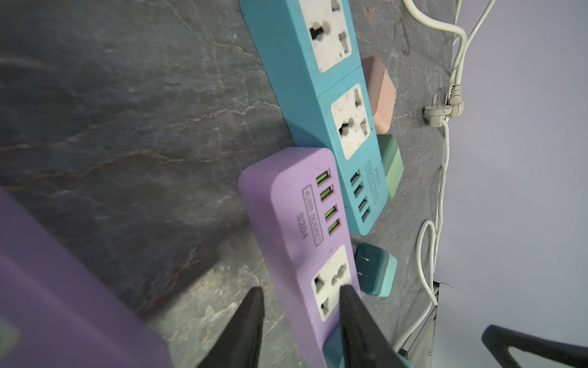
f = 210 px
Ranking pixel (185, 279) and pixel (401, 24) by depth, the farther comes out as pixel (401, 24).
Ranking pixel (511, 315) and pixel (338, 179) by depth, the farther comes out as pixel (511, 315).
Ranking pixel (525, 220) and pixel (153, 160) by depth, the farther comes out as pixel (525, 220).
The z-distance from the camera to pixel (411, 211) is 31 cm.
